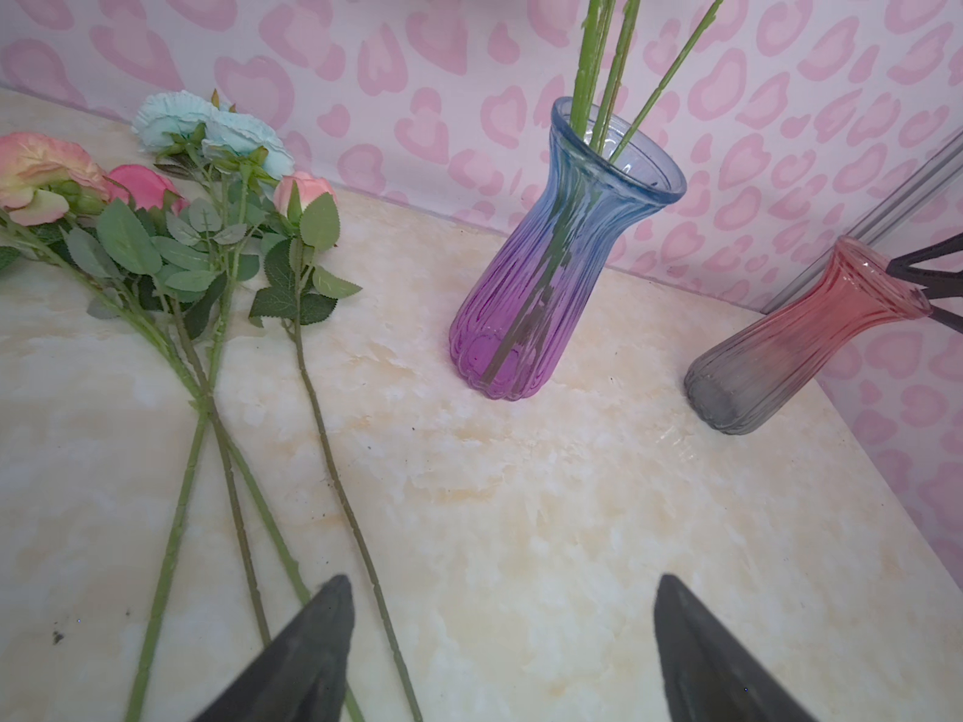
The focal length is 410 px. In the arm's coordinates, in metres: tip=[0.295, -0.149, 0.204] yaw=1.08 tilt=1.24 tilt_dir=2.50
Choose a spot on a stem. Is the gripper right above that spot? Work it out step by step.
Stem: pixel (400, 663)
Going straight down, the gripper lands at: (353, 699)
Offset right in the picture ≈ 0.023 m
Offset up in the picture ≈ 0.017 m
Picture right, in the arm's axes = (cos(yaw), sin(yaw)) = (cos(1.08), sin(1.08)) = (0.471, 0.882)
Picture up, in the arm's axes = (-sin(yaw), cos(yaw)) = (-0.882, 0.471)
Move = offset right * picture right + offset up * picture up = 0.023 * (0.471, 0.882) + 0.017 * (-0.882, 0.471) = (-0.004, 0.028) m
Target = tip + move = (0.295, -0.149) + (-0.004, 0.028) = (0.291, -0.121) m
Distance to move = sqrt((-0.004)^2 + 0.028^2) = 0.028 m
Lined up (within 0.02 m)? 0.028 >= 0.02, so no
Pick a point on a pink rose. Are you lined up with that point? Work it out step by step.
Pink rose: pixel (311, 186)
Going straight down, the gripper lands at: (353, 699)
Offset right in the picture ≈ -0.130 m
Offset up in the picture ≈ 0.356 m
Picture right, in the arm's axes = (cos(yaw), sin(yaw)) = (cos(1.08), sin(1.08)) = (0.471, 0.882)
Picture up, in the arm's axes = (-sin(yaw), cos(yaw)) = (-0.882, 0.471)
Move = offset right * picture right + offset up * picture up = -0.130 * (0.471, 0.882) + 0.356 * (-0.882, 0.471) = (-0.375, 0.053) m
Target = tip + move = (0.295, -0.149) + (-0.375, 0.053) = (-0.080, -0.096) m
Distance to move = sqrt((-0.375)^2 + 0.053^2) = 0.379 m
Lined up (within 0.02 m)? 0.379 >= 0.02, so no
